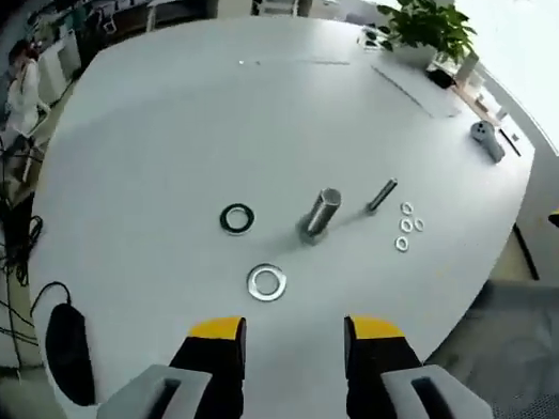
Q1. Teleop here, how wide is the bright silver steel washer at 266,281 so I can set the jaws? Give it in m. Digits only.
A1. 0.038

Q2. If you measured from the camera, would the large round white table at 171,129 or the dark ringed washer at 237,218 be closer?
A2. dark ringed washer

